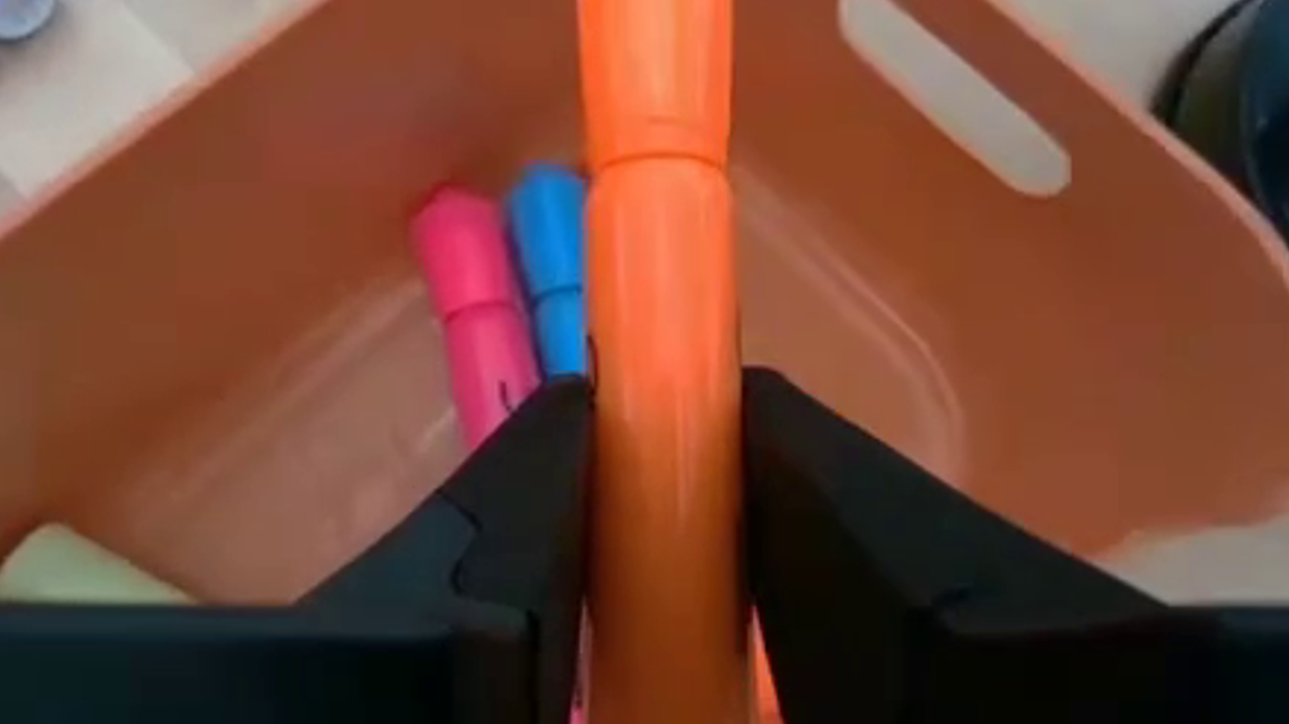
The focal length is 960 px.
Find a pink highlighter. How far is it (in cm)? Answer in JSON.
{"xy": [472, 313], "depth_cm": 18.4}
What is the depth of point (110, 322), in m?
0.153
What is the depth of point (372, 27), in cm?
15.1
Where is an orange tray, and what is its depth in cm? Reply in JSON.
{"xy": [1084, 342], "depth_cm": 16.3}
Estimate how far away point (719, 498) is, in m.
0.090
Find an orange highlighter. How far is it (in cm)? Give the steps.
Pixel: (657, 213)
Edges: (592, 353), (739, 350)
Span in the image = sqrt((739 - 592)^2 + (353 - 350)^2) = 147 px
Real span ≈ 1.5 cm
Depth = focal length * real span / span in the image = 960 * 1.5 / 147 = 9.8 cm
